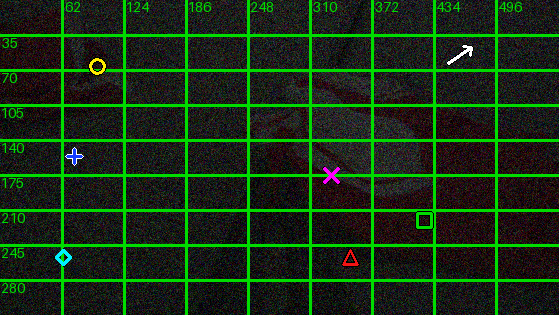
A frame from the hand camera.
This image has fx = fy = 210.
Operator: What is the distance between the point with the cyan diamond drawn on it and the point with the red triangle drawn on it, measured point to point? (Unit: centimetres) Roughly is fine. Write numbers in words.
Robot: Seventeen centimetres
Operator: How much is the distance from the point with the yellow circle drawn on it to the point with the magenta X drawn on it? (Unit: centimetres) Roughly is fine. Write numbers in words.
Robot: Twenty-five centimetres
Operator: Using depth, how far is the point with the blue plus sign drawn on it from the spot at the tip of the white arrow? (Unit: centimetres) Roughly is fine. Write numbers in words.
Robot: Ninety-four centimetres
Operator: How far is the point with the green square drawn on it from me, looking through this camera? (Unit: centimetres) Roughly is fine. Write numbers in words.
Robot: Fifteen centimetres
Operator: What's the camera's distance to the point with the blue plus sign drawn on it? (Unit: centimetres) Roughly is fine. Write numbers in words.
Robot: Fifteen centimetres
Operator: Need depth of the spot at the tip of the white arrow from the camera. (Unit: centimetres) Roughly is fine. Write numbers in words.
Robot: Sixty-two centimetres
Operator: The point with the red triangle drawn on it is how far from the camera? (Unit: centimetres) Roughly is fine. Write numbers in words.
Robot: Fourteen centimetres
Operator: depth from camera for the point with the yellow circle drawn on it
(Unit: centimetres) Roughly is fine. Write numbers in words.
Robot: Twenty-one centimetres
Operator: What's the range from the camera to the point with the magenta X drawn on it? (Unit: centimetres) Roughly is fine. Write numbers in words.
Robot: Fifteen centimetres
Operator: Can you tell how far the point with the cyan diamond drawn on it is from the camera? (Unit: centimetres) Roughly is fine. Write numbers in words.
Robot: Eleven centimetres
